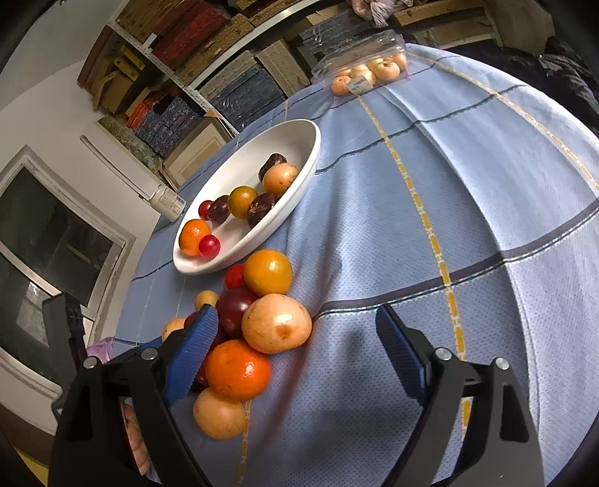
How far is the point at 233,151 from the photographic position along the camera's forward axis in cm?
52.6

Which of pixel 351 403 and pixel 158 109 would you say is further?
pixel 158 109

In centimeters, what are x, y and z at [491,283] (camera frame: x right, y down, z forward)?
(10.8, 2.0, 9.2)

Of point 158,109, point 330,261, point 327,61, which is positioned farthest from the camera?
point 158,109

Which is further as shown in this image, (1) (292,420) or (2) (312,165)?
(2) (312,165)

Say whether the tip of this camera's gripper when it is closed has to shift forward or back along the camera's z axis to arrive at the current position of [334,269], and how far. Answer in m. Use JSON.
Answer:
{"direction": "forward", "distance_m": 0.027}

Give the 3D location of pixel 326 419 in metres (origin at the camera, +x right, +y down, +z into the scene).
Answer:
(0.018, 0.100, 0.105)

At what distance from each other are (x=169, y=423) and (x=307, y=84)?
4.651ft

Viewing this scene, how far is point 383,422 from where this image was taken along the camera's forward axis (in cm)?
8.7

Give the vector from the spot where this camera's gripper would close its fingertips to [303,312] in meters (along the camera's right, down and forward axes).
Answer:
(0.003, 0.004, 0.007)

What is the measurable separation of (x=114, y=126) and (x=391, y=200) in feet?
6.31

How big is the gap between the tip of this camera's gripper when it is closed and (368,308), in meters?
0.04

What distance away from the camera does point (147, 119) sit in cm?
122.2

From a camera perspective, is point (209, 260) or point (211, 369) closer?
point (211, 369)

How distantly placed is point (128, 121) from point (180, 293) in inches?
69.18

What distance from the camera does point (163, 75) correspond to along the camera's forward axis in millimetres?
1156

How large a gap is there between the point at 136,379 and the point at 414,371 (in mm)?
95

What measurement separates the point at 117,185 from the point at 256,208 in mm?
1559

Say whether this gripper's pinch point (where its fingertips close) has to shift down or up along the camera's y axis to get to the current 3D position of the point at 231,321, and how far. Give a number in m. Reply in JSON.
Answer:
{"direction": "down", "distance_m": 0.019}

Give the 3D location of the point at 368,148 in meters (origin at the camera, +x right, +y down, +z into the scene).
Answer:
(0.076, -0.102, 0.217)

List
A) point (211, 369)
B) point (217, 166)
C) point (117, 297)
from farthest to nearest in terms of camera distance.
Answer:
1. point (117, 297)
2. point (217, 166)
3. point (211, 369)

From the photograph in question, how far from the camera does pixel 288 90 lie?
1.10m

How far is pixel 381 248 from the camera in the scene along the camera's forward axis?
15.1 centimetres

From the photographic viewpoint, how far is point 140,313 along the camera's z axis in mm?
368

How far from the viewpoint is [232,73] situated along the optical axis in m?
1.01

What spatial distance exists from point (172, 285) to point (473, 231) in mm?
387

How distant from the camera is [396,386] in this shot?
0.320ft
